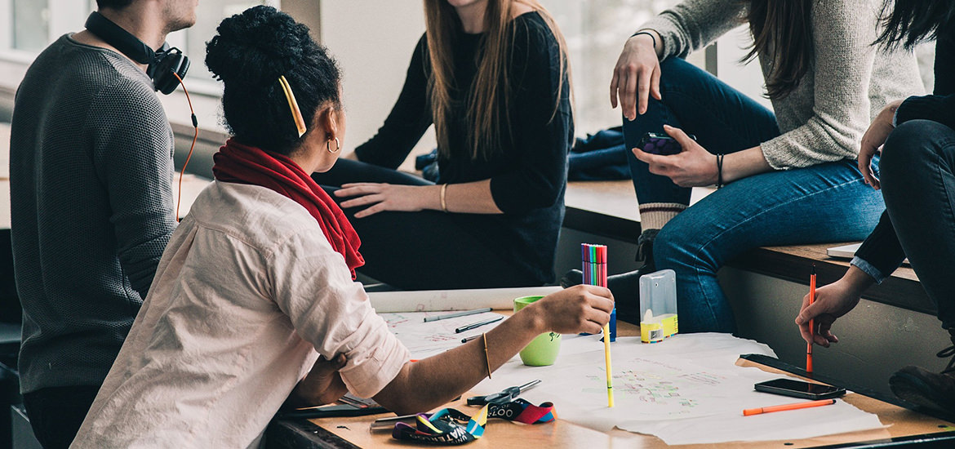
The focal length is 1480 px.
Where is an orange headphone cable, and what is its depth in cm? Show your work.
Location: (194, 140)
Opposite edges: (179, 220), (180, 77)
Size in the image = sqrt((180 - 179)^2 + (220 - 77)^2) = 143 px
Physical size: about 27.3 cm
Depth = focal length * physical size / size in the image = 1480 * 27.3 / 143 = 282.5 cm
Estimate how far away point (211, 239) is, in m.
2.18
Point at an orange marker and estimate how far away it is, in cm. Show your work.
Location: (810, 322)
Opposite edges: (809, 372), (813, 264)
Size in the image = sqrt((813 - 809)^2 + (372 - 264)^2) = 108 px
Physical size: about 19.0 cm
Depth = focal length * physical size / size in the image = 1480 * 19.0 / 108 = 260.4 cm
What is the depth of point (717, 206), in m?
2.95
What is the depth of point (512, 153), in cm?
328.1
